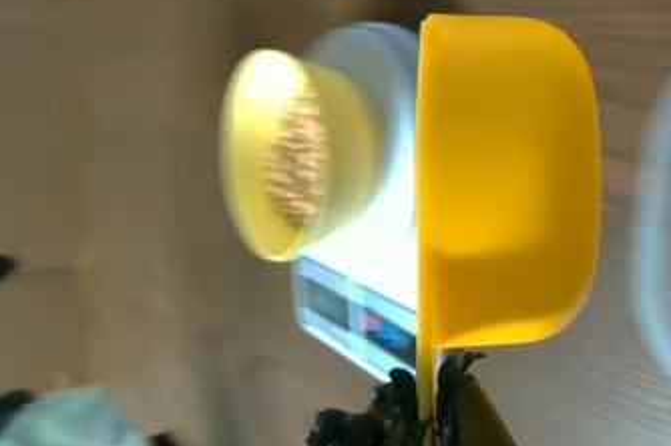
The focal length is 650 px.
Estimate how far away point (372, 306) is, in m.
0.41
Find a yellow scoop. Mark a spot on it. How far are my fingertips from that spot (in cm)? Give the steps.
Where the fingertips would meet: at (408, 439), depth ≈ 9.5 cm
Yellow scoop: at (507, 111), depth ≈ 10.3 cm
Ahead = object depth − fingertip depth = 10.3 − 9.5 = 0.8 cm
Right of the fingertips ≈ 1.6 cm
Down from the fingertips ≈ -4.9 cm
Distance = √(ahead² + right² + down²) = √(0.8² + 1.6² + (-4.9)²) = 5.2 cm
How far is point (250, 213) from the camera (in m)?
0.40
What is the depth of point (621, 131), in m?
0.29
